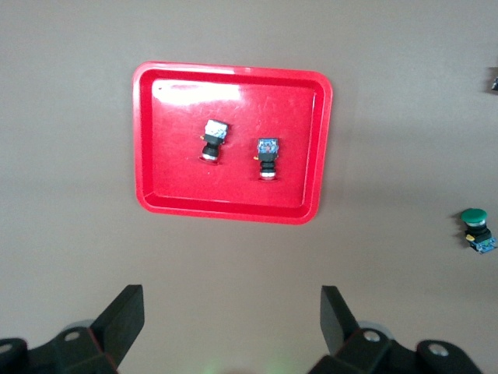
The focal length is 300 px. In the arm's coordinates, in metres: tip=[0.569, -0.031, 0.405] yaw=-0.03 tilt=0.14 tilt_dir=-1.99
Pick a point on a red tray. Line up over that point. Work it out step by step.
Red tray: pixel (263, 103)
Where the gripper would land: (257, 175)
Gap right in the image: about 0.012 m
Gap up in the image: about 0.129 m
Image right, in the arm's axes = (cos(yaw), sin(yaw)) = (cos(-0.03), sin(-0.03)) = (1.000, -0.030)
Image up, in the arm's axes = (-sin(yaw), cos(yaw)) = (0.030, 1.000)
Move = gap right * image right + gap up * image up = 0.012 * (1.000, -0.030) + 0.129 * (0.030, 1.000) = (0.016, 0.129) m
New position = tip + move = (0.569, -0.031) + (0.016, 0.129) = (0.585, 0.098) m
Distance to move = sqrt(0.016^2 + 0.129^2) = 0.130 m
Lined up to begin with (within 0.02 m)? 0.130 >= 0.02, so no
